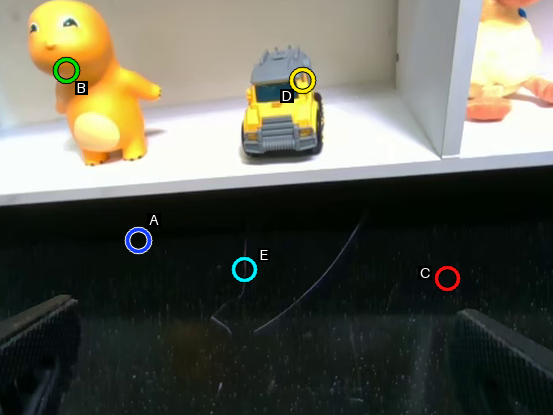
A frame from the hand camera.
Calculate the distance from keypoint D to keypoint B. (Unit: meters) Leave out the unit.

0.183

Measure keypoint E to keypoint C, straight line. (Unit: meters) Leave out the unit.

0.165

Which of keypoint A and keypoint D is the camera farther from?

keypoint A

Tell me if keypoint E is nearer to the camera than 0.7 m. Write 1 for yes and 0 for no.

1

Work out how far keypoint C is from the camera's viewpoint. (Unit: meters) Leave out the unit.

0.311

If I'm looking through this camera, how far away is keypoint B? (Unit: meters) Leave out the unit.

0.286

